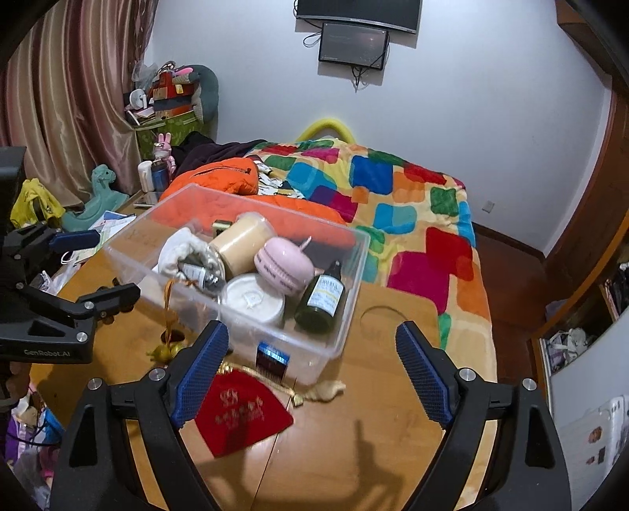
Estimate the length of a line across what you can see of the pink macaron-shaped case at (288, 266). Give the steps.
Real span ≈ 5.5 cm
Opposite edges: (255, 266), (313, 266)
Span in the image = 313 − 255 = 58 px
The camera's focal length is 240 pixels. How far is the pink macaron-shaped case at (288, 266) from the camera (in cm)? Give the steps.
Depth = focal length × real span / span in the image = 240 × 5.5 / 58 = 22.8 cm
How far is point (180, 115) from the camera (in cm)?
126.1
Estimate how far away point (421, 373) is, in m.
0.08
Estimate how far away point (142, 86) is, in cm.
118.5
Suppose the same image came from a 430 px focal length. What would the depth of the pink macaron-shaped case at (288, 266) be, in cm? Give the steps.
Depth = focal length × real span / span in the image = 430 × 5.5 / 58 = 40.8 cm
